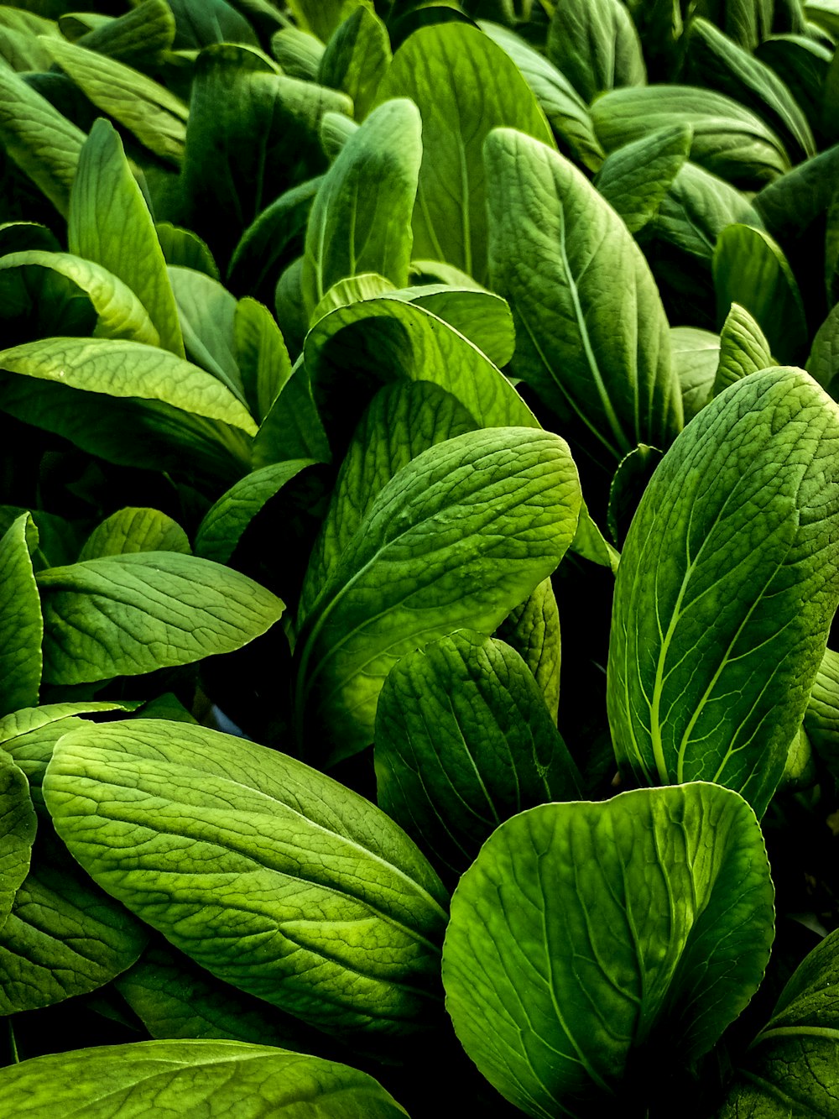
**Question:** Checking: how far is the spot at pixel (389, 847) from my camera right now?
**Answer:** Roughly 49.2 centimeters from the viewpoint.

**Question:** How much deeper does the spot at pixel (838, 875) sit in the image than the leafy green vegetable at pixel (265, 860)?
**Answer:** It's 13.9 centimeters deeper.

**Question:** Depth estimate for the spot at pixel (349, 666), please.
**Answer:** 54.4 centimeters.

**Question:** quick q: the spot at pixel (646, 651) under 20 centimeters from the cam? Write 1 for yes and 0 for no.
**Answer:** 0

